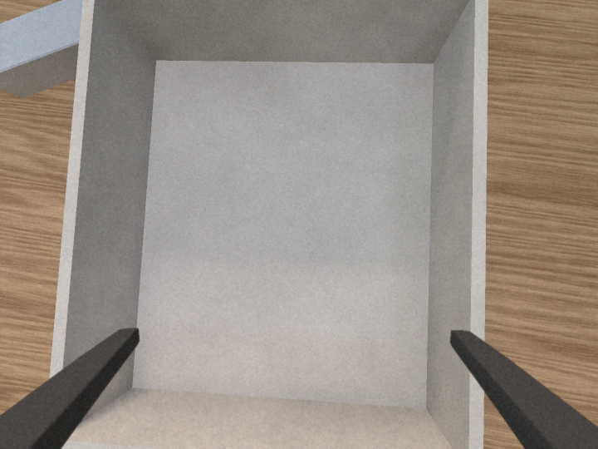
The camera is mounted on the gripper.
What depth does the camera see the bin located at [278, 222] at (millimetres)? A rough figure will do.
247
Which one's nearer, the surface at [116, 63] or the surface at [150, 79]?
surface at [116, 63]
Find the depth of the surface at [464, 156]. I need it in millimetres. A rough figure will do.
184
